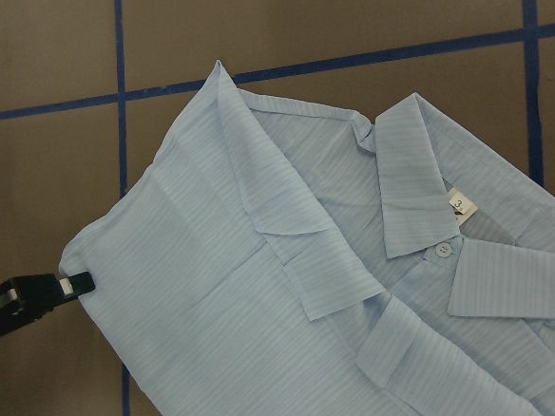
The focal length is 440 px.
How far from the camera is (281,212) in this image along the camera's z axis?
0.405 m

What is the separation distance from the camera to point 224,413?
422 millimetres

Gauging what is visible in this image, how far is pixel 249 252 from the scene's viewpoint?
41.9cm

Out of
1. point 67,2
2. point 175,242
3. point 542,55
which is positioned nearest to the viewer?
point 542,55

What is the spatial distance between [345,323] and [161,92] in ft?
0.969

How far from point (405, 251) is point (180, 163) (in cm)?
23.3

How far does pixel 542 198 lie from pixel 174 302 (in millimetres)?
341

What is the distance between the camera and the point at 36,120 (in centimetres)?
51.6

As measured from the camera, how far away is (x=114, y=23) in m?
0.479

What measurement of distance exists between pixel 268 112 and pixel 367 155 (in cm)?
10.2

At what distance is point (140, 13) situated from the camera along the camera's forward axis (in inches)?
18.38

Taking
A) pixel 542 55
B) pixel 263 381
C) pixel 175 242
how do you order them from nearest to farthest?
1. pixel 542 55
2. pixel 263 381
3. pixel 175 242

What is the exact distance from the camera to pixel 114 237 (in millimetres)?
469

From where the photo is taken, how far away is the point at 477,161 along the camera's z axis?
0.354 m

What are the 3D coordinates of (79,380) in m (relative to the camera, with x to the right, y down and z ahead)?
(-0.222, 0.193, 0.490)

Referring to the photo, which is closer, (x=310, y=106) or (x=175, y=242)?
(x=310, y=106)

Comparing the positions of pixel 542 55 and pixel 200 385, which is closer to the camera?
pixel 542 55

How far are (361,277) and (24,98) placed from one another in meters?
0.446

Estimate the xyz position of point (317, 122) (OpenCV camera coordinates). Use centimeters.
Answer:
(3.7, -7.8, 39.9)

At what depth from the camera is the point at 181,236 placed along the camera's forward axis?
443 mm

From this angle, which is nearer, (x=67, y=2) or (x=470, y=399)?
(x=470, y=399)

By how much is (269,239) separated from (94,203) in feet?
0.694

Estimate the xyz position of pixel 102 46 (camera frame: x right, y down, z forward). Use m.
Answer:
(-0.194, -0.180, 0.484)
